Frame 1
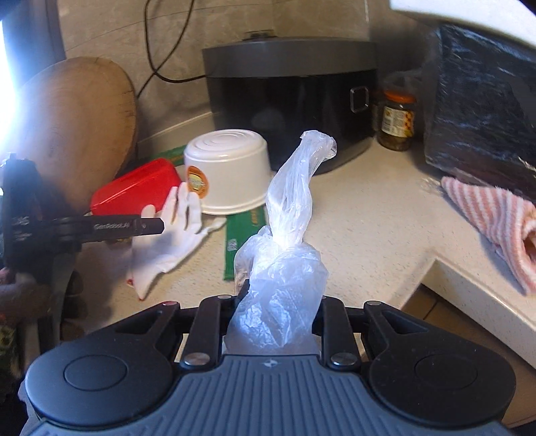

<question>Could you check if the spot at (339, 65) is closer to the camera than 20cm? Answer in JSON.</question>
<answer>{"result": false}</answer>
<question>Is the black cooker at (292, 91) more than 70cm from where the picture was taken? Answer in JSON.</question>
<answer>{"result": false}</answer>
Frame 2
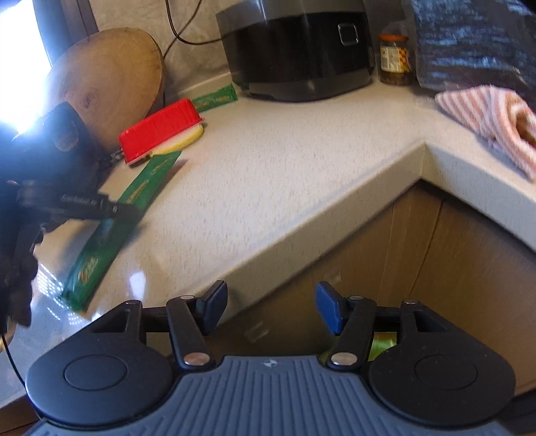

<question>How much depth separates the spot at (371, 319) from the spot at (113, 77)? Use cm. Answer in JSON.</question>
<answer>{"result_cm": 32.3}</answer>
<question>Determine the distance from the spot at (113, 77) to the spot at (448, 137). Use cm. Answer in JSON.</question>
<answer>{"result_cm": 65.7}</answer>
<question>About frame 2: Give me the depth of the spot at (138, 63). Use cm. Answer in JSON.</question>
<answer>{"result_cm": 40.7}</answer>
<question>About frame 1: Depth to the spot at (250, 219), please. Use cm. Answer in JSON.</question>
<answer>{"result_cm": 34.2}</answer>
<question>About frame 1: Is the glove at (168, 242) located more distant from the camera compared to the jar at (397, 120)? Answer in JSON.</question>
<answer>{"result": false}</answer>
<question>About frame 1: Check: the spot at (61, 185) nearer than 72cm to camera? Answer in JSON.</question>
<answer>{"result": true}</answer>
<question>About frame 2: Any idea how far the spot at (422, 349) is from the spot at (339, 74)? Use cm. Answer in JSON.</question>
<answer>{"result_cm": 48.4}</answer>
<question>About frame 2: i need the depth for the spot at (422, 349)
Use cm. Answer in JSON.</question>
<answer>{"result_cm": 5.4}</answer>
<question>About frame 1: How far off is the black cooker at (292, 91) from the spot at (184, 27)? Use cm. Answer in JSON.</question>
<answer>{"result_cm": 38.4}</answer>
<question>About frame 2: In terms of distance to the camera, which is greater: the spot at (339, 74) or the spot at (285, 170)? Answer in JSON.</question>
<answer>{"result": "spot at (339, 74)"}</answer>
